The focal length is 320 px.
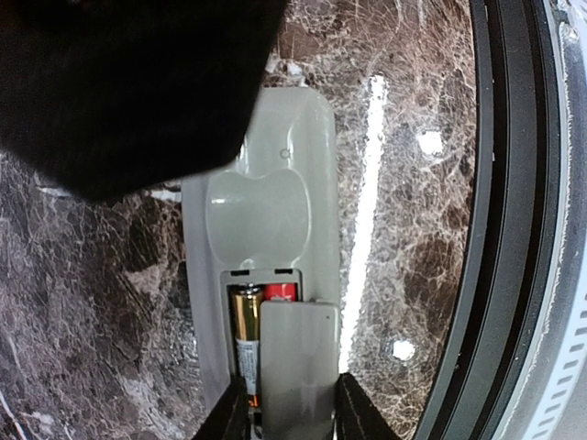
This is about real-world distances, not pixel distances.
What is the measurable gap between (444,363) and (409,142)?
0.318 feet

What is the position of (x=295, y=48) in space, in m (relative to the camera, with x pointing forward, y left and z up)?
(0.106, -0.004, 0.065)

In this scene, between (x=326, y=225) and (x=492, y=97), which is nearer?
(x=326, y=225)

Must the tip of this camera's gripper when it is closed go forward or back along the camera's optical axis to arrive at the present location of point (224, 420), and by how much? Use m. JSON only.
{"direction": "back", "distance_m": 0.027}

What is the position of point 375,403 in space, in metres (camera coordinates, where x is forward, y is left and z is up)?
(0.119, -0.039, -0.080)

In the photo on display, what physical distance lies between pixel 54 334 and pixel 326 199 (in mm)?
131

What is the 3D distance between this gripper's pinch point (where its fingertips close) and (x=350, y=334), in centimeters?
3.4

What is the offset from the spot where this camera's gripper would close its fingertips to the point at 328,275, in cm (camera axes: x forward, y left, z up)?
(0.0, -1.0, 3.8)

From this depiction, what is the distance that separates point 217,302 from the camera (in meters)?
0.09

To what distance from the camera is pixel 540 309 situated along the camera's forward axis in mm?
119

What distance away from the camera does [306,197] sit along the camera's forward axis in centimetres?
8.9

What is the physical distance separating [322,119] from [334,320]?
0.190 feet

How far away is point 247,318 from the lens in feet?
0.29

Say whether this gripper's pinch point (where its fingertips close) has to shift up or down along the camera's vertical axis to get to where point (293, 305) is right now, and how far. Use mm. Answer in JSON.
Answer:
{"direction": "up", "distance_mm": 32}

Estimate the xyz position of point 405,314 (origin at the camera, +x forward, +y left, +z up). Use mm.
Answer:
(116, -48, -37)

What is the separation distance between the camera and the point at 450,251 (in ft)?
0.38

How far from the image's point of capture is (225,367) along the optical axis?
0.09 m

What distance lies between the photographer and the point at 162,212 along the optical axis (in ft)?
0.35

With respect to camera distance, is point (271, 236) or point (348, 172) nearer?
point (271, 236)

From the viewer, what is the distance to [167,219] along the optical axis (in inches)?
4.27

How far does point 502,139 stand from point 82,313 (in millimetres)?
196

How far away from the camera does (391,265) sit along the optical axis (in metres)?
0.11

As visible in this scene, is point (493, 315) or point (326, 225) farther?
point (493, 315)

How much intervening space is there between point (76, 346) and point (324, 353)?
4.30 inches

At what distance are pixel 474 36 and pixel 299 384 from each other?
0.16m
